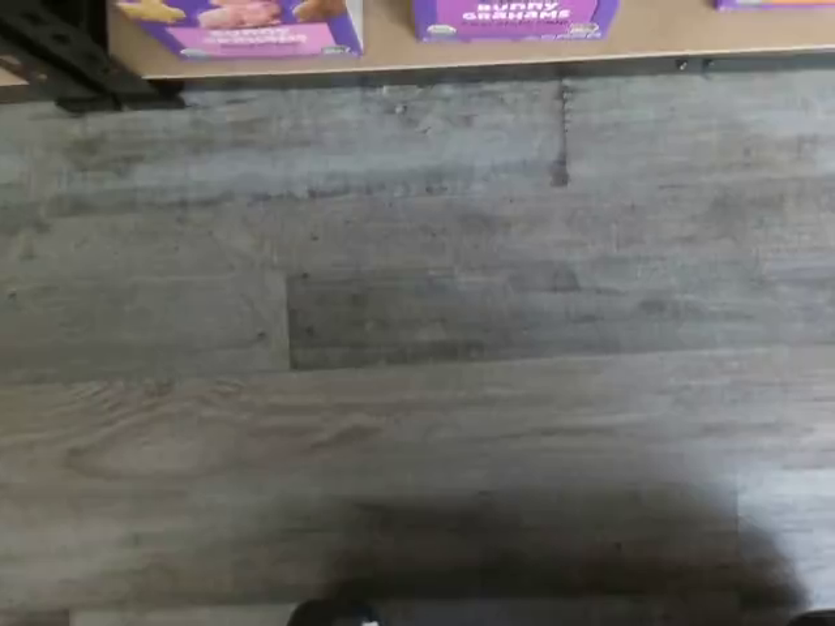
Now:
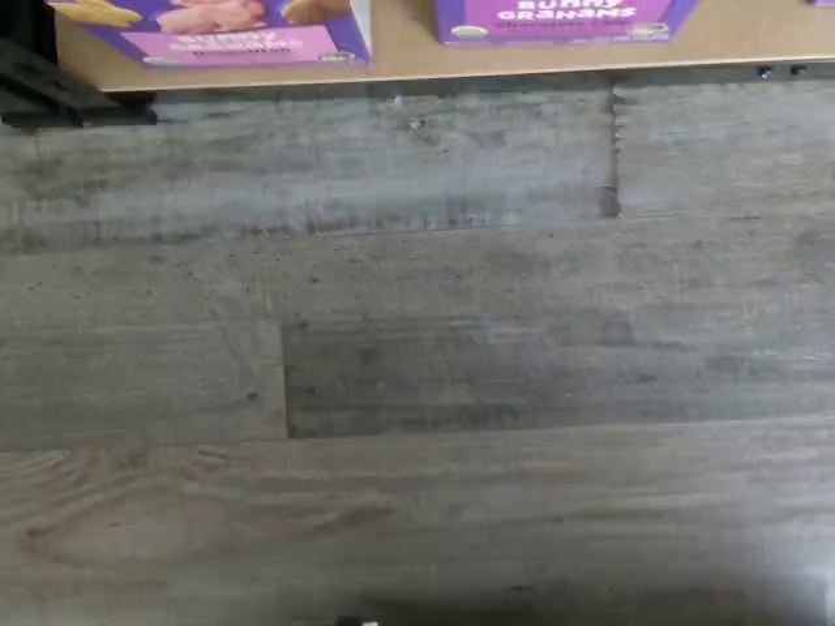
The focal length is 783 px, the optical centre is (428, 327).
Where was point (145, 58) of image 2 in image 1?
[182, 50]
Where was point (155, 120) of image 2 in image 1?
[184, 105]
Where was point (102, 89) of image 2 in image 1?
[143, 76]
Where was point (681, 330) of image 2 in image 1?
[618, 279]
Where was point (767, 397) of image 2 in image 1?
[688, 334]
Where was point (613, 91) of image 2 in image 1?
[563, 82]
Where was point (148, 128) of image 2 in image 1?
[177, 112]
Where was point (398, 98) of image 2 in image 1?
[385, 87]
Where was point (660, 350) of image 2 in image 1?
[601, 295]
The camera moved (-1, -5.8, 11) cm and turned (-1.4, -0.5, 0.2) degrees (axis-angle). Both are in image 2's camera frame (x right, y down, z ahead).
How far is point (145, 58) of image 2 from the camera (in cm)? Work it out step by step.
Match in image 1: (182, 50)
Lens distortion: small
With the camera's turn undone = (182, 50) rotated by (1.4, 0.5, -0.2) degrees = (186, 30)
Shift in x = 186 − 145 = 41 px
Pixels from centre = 186 − 428 = -242 px
Depth = (focal length × move right − pixels from centre × move ahead) ÷ shift = (783 × (-1) − (-242) × 11) ÷ 41 = (-783 − (-2662)) ÷ 41 = 1879 ÷ 41 = 45.8 cm
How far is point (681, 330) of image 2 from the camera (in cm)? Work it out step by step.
Match in image 1: (618, 279)
Lens distortion: small
With the camera's turn undone = (618, 279) rotated by (1.4, 0.5, -0.2) degrees = (625, 259)
Shift in y = 259 − 330 = -71 px
Pixels from centre = 259 − 327 = -68 px
Depth = (focal length × move down − pixels from centre × move ahead) ÷ shift = (783 × (-5.8) − (-68) × 11) ÷ (-71) = (-4541.4 − (-748)) ÷ (-71) = -3793.4 ÷ (-71) = 53.4 cm
